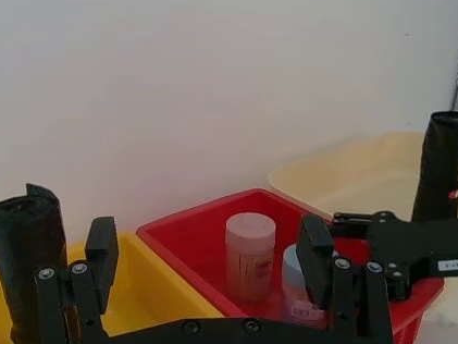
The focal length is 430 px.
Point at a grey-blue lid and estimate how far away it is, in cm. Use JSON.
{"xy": [287, 270], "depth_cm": 36.7}
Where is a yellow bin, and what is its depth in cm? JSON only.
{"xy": [150, 296], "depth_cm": 41.8}
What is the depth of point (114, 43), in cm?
45.7
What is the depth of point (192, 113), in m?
0.540
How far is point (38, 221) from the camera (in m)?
0.275
